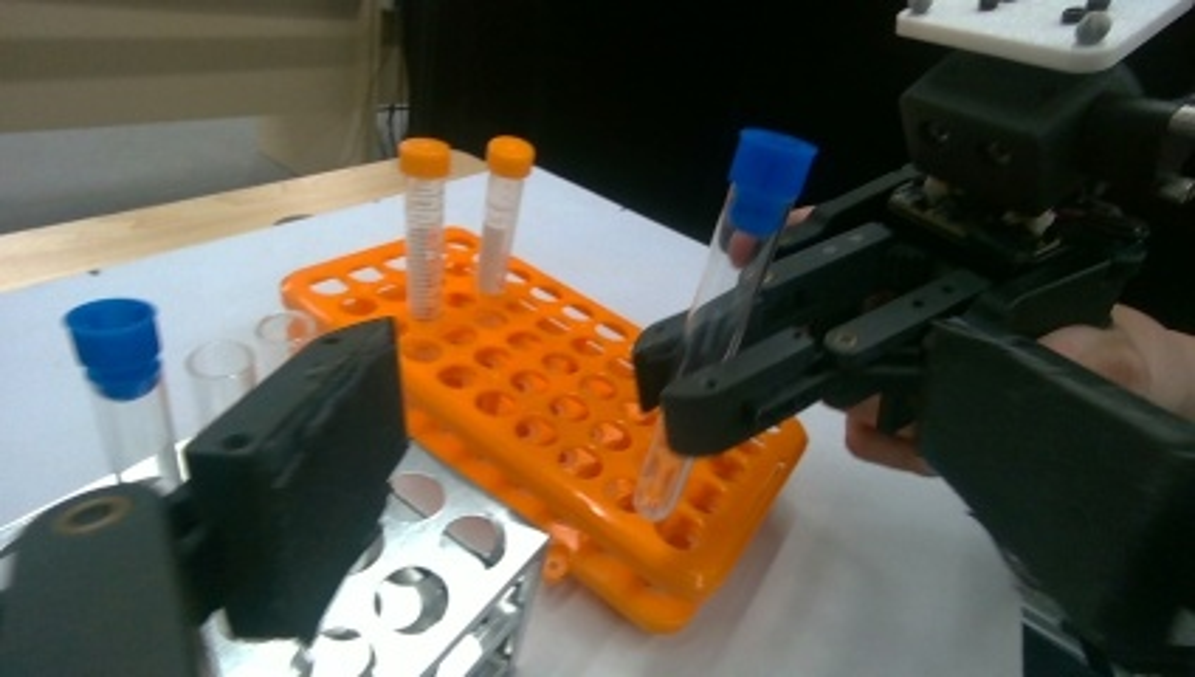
Find the true width of the blue cap at column 773, row 156. Report lengths in cm. Just the number.
1.6

What is the distance between the camera and the orange cap at column 508, row 150? Report lengths in cm. Just the number.
27.7

How far apart, point to point, are the orange plastic rack at column 525, row 416 and the blue cap at column 773, row 156? Report lengths in cm. Just the number.
16.0

Which is more close to camera, the blue cap at column 773, row 156 or the orange plastic rack?
blue cap

